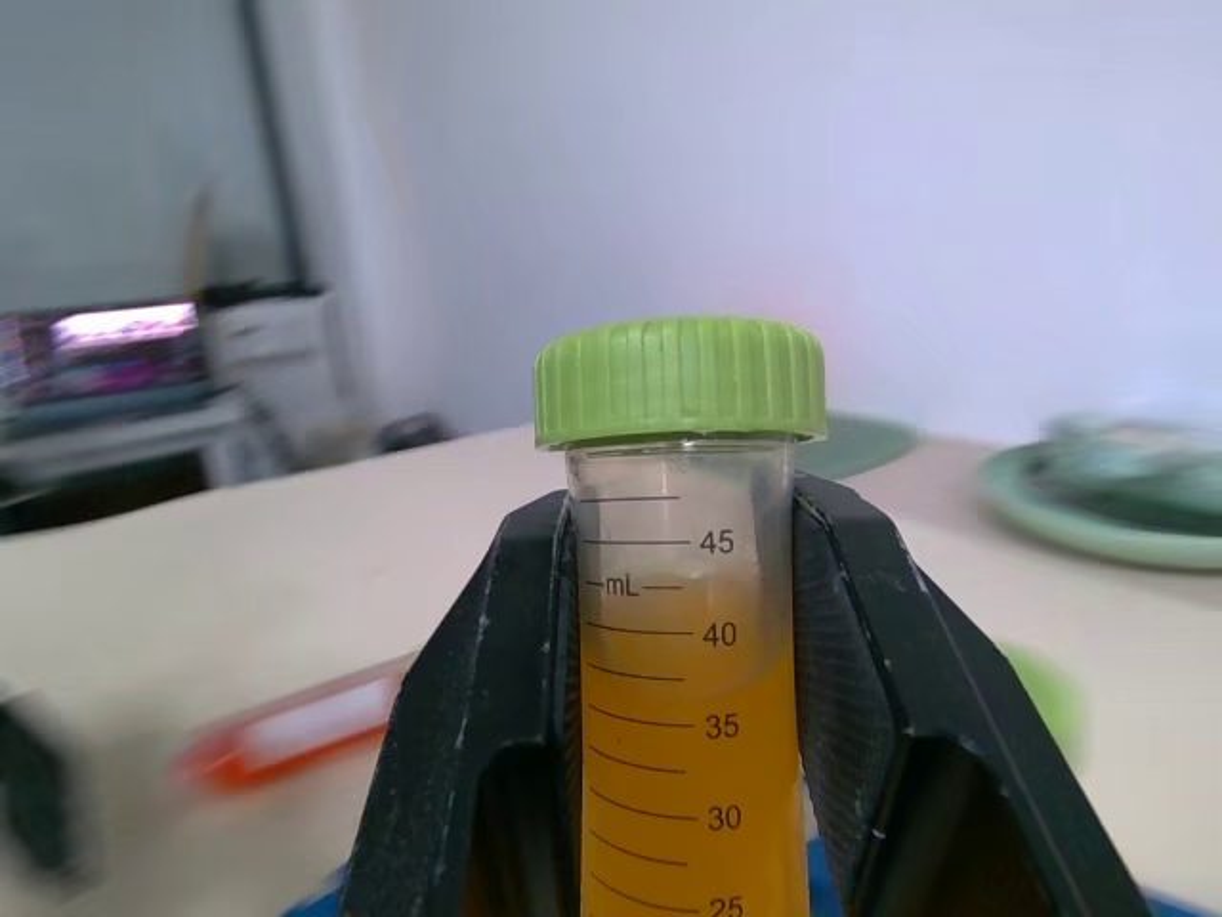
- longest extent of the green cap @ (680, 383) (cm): 3.4
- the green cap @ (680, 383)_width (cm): 1.3
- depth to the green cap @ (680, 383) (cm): 7.9
